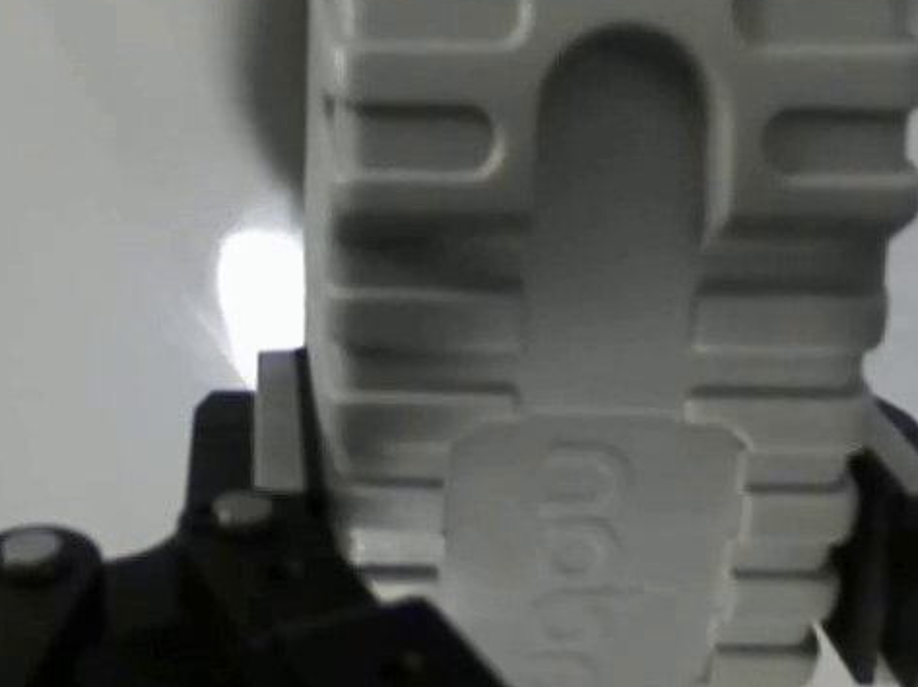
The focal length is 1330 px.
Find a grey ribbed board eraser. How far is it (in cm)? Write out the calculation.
Position in the image: (618, 57)
Edge pixels: (309, 269), (882, 281)
Size in the image = sqrt((882 - 309)^2 + (281 - 269)^2) = 573 px
True size ≈ 5.6 cm
Depth = focal length * true size / size in the image = 1330 * 5.6 / 573 = 13.0 cm
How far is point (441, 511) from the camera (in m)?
0.138
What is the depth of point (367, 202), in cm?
12.4
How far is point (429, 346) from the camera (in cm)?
13.1
